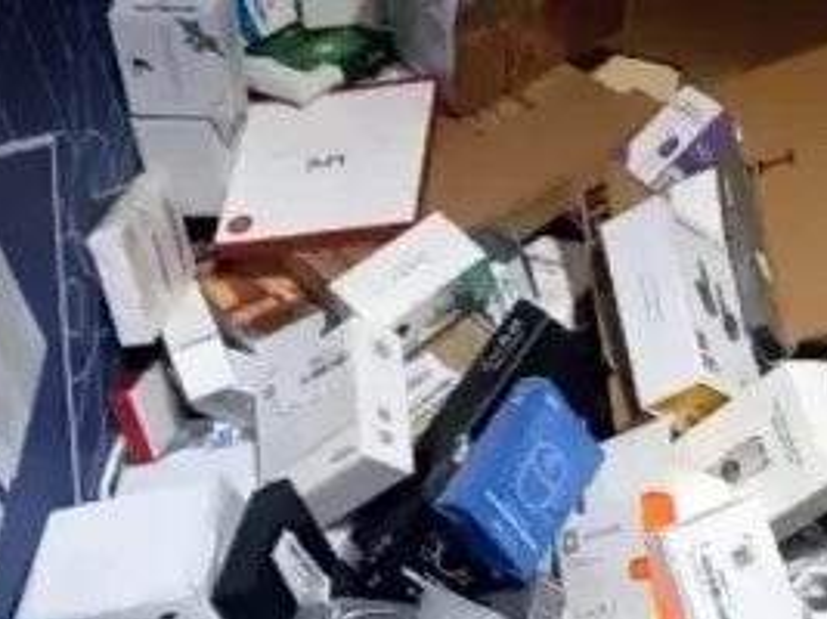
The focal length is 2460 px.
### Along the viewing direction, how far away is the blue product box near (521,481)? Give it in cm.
around 123.8 cm

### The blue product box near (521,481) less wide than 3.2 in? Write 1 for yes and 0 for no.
1

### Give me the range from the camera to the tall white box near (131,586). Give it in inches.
around 46.7 in

